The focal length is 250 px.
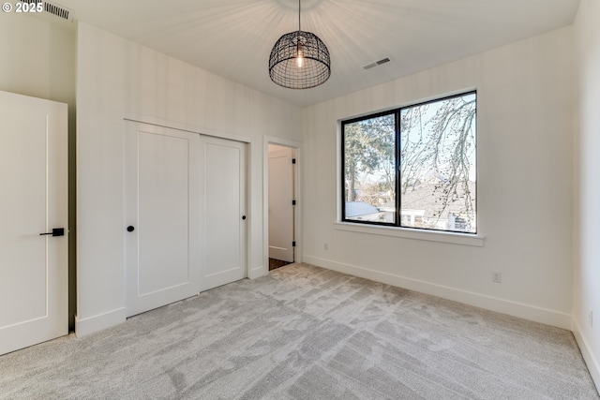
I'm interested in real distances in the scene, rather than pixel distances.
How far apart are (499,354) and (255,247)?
2965mm

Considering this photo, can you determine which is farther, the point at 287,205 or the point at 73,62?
the point at 287,205

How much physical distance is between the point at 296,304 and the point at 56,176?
264cm

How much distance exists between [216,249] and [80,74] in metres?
2.33

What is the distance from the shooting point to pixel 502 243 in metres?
2.74

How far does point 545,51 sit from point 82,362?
4.91 meters

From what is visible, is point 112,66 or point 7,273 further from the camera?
point 112,66

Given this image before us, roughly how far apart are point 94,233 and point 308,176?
3.11 meters

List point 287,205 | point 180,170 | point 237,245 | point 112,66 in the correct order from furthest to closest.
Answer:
point 287,205 > point 237,245 > point 180,170 > point 112,66

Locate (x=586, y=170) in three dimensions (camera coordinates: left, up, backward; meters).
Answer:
(-2.30, 0.24, -2.04)

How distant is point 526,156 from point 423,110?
4.25 feet

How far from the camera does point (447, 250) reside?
122 inches

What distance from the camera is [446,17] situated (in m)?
2.27

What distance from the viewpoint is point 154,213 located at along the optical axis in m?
2.86

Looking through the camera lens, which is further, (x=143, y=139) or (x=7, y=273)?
(x=143, y=139)

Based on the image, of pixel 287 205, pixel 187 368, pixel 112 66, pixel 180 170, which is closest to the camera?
pixel 187 368

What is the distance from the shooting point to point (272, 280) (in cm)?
372

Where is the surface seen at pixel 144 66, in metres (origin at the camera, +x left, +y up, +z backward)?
(1.66, 1.43, -2.73)

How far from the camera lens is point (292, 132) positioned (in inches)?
175

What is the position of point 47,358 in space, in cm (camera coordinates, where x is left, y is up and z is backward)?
(197, -124, -199)

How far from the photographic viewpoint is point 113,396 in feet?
5.30

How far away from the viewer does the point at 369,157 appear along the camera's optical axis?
396cm

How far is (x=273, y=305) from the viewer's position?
289cm
